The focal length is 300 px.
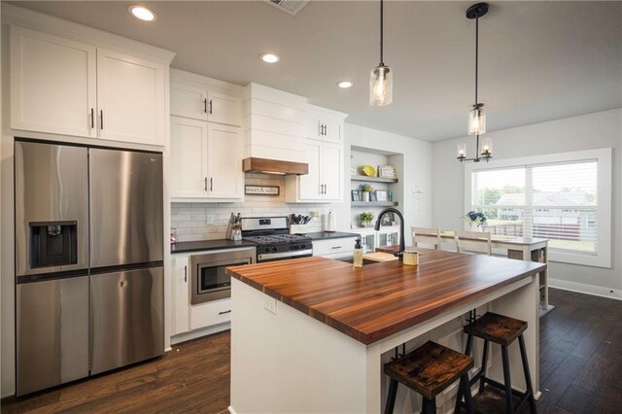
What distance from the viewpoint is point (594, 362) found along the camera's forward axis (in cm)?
251

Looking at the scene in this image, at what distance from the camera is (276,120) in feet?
11.5

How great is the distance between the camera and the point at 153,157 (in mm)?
2514

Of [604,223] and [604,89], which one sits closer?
[604,89]

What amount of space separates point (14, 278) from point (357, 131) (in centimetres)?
449

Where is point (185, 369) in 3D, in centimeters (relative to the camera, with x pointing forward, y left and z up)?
(240, 102, -132)

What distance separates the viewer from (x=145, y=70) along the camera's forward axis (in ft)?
8.31

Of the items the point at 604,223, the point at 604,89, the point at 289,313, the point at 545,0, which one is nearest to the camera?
the point at 289,313

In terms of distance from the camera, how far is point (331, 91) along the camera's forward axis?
11.5ft

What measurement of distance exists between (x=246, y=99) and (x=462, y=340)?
308 cm

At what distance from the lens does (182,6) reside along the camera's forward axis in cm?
202

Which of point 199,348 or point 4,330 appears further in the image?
point 199,348

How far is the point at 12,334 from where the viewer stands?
2.02m

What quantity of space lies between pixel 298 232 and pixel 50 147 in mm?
2736

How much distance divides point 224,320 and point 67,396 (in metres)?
1.27

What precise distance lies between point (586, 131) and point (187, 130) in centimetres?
554

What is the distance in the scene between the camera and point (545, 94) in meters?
3.60

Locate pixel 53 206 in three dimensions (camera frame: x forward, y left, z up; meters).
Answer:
(2.11, 1.83, 0.00)

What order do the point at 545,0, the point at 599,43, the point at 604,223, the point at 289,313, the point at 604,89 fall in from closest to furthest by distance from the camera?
1. the point at 289,313
2. the point at 545,0
3. the point at 599,43
4. the point at 604,89
5. the point at 604,223

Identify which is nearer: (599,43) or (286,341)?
(286,341)

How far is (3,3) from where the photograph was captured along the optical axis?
1984mm

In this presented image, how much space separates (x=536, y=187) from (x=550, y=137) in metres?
0.81

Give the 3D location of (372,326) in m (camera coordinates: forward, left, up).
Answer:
(0.99, -0.21, -0.40)
